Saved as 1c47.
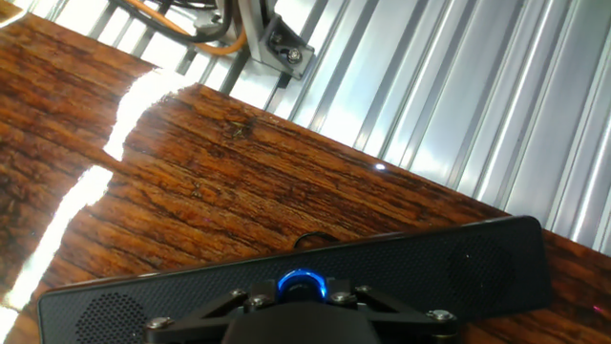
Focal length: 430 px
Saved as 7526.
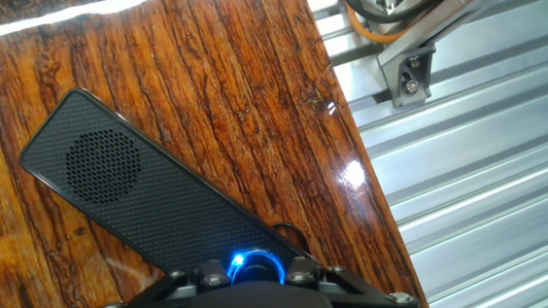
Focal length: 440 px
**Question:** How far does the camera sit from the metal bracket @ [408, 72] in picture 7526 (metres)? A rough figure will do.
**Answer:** around 0.35 metres

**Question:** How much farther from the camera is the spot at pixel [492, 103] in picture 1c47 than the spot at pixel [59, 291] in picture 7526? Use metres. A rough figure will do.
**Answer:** 0.06 metres

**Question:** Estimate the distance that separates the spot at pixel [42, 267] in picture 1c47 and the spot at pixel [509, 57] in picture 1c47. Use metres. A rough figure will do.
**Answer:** around 0.41 metres

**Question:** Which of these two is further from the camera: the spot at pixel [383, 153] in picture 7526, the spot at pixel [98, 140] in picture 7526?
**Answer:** the spot at pixel [383, 153] in picture 7526

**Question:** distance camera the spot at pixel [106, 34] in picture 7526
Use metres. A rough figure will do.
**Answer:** around 0.33 metres

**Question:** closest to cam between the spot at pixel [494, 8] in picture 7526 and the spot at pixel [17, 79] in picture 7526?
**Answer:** the spot at pixel [17, 79] in picture 7526

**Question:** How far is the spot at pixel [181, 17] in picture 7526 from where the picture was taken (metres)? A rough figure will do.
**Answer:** around 0.34 metres

